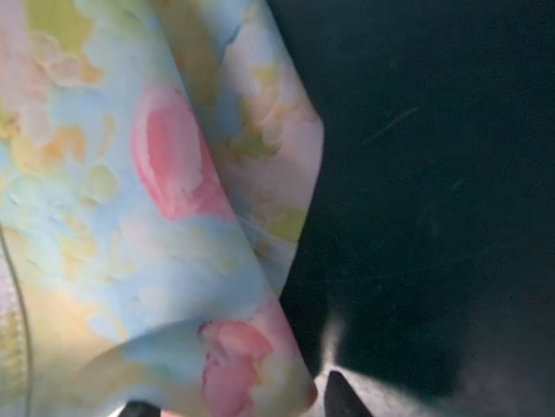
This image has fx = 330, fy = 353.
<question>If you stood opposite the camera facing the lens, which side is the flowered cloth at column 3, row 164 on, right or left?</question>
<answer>Right.</answer>
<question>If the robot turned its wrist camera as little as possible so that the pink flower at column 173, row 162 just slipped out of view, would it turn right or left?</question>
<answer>Right.</answer>
